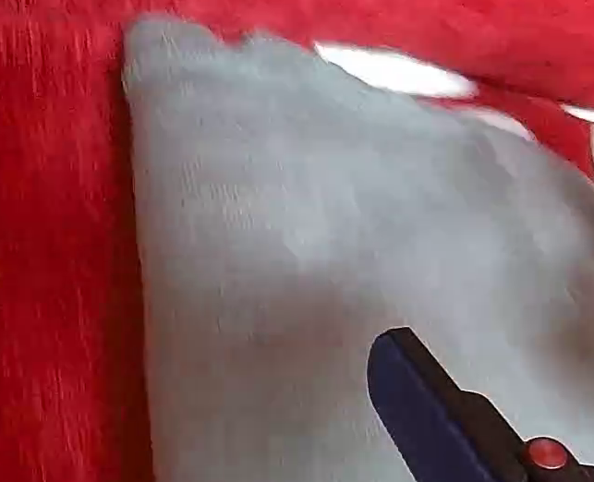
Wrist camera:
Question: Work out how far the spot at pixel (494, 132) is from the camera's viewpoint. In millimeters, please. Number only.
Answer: 245

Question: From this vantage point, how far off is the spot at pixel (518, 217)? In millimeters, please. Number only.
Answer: 219

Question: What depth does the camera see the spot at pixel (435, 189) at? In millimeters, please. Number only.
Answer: 213

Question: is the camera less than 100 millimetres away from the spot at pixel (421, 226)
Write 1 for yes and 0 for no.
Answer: 0

